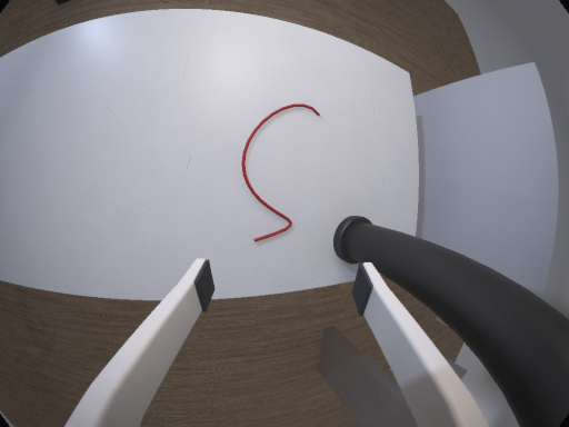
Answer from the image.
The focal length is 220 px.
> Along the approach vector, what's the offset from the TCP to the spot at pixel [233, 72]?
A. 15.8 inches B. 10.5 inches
B. 10.5 inches
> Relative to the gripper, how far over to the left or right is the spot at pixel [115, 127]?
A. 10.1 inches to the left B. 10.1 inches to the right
A. 10.1 inches to the left
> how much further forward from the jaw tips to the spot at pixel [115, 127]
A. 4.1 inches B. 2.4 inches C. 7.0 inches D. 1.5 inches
C. 7.0 inches
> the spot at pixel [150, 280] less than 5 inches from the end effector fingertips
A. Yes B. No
B. No
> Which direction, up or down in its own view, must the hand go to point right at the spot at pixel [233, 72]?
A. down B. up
B. up
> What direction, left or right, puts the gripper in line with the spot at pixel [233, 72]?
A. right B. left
B. left
